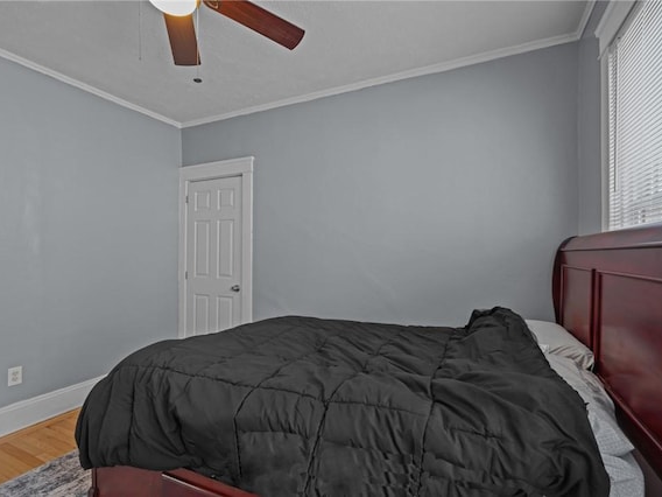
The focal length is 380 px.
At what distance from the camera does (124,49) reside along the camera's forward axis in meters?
2.49

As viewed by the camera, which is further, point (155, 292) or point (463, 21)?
point (155, 292)

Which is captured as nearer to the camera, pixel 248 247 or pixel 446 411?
pixel 446 411

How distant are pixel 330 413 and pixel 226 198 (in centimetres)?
288

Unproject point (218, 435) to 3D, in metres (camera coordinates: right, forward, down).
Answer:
(-0.36, 1.22, 0.60)

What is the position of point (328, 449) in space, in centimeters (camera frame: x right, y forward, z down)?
(-1, 109, 57)

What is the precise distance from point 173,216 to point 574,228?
339 centimetres

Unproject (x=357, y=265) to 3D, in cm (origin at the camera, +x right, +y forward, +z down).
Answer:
(21, 307, 13)

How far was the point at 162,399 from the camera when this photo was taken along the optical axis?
1.34 m

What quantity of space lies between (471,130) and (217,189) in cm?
233

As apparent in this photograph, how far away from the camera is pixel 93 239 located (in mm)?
3062

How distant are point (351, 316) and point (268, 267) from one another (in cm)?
88

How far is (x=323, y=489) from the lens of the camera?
3.51ft

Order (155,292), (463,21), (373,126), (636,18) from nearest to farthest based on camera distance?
(636,18)
(463,21)
(373,126)
(155,292)

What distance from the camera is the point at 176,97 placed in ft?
10.6

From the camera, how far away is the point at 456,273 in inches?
108

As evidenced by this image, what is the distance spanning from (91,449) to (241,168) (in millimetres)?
2593

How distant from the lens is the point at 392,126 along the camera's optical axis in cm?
294

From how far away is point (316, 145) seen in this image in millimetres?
3244

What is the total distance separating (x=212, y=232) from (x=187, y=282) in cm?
59

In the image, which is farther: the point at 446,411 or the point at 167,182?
the point at 167,182

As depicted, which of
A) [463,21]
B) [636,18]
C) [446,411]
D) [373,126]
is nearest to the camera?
[446,411]

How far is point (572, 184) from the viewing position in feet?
7.97
